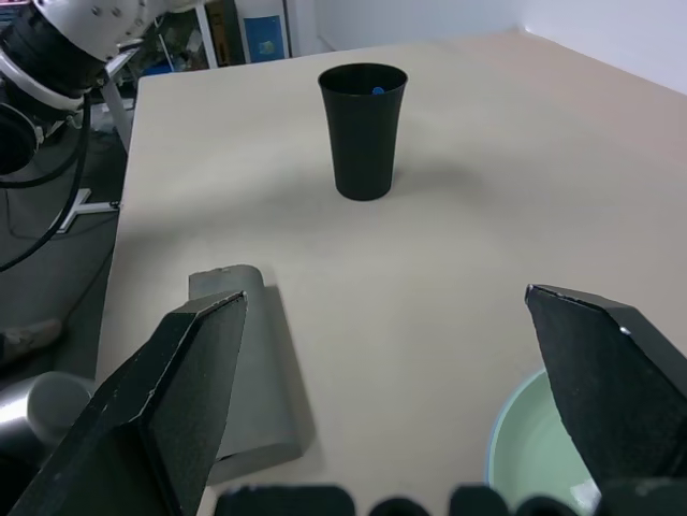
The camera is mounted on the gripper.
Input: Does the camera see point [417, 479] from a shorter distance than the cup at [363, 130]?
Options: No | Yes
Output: Yes
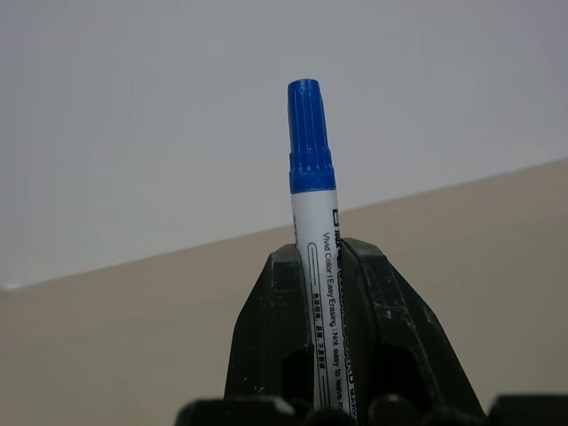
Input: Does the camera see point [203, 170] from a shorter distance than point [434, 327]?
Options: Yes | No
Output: No
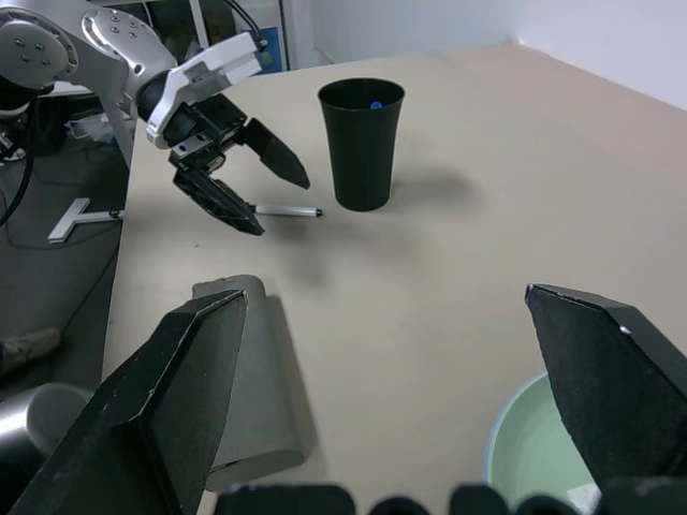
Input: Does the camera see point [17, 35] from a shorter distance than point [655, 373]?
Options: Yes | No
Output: No
